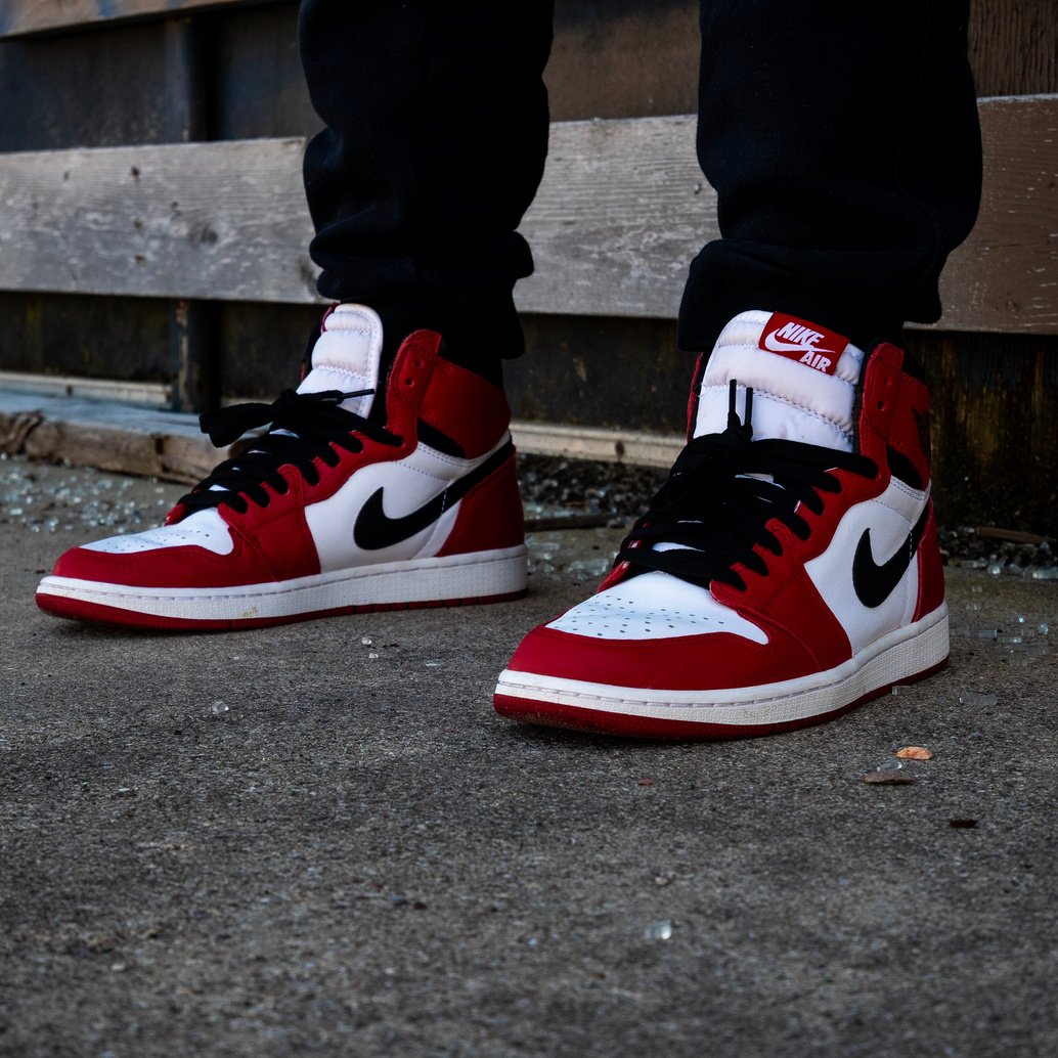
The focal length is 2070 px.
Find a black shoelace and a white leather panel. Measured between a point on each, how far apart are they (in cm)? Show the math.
Black shoelace: pixel (734, 500), depth: about 95.5 cm
White leather panel: pixel (654, 613), depth: about 91.2 cm
Gap in the image plane: about 6.4 cm
Depth gap = 95.5 - 91.2 = 4.3 cm
Distance = sqrt(gap in the image plane^2 + depth gap^2) = sqrt(6.4^2 + 4.3^2) = 7.7 cm
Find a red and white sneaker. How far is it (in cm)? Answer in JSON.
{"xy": [324, 503], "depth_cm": 112.0}
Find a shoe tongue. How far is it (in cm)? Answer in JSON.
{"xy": [782, 381], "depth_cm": 95.9}
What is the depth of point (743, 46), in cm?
94.8
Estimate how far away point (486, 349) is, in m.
1.177
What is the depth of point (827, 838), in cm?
78.1
